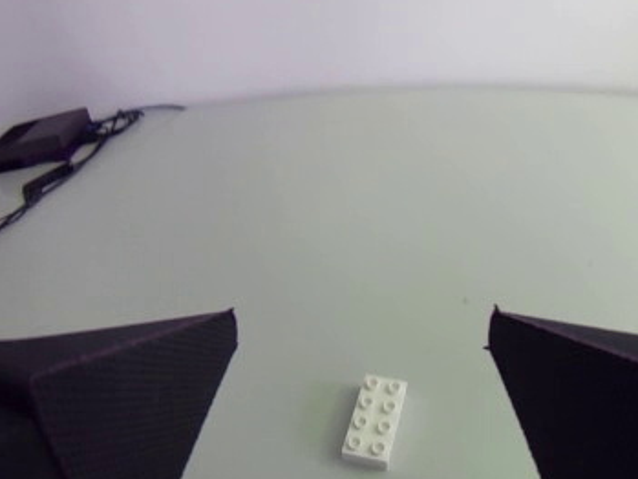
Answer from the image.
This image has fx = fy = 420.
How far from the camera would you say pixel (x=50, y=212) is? about 54.1 centimeters
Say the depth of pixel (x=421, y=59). about 67.1 centimeters
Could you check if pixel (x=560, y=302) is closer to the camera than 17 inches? yes
